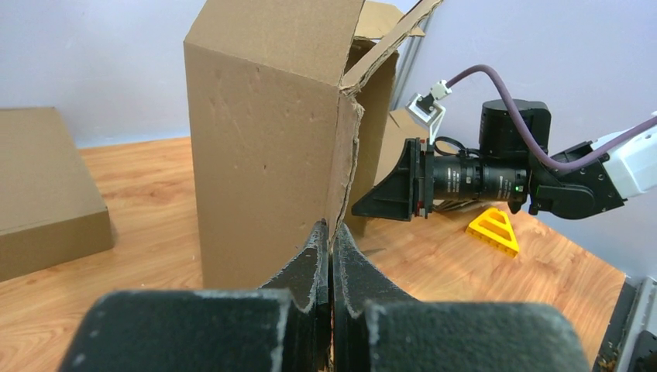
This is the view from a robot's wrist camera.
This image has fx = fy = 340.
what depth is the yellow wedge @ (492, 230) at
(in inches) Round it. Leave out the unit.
26
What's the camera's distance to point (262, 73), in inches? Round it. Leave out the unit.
7
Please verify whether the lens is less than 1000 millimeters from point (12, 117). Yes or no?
Yes.
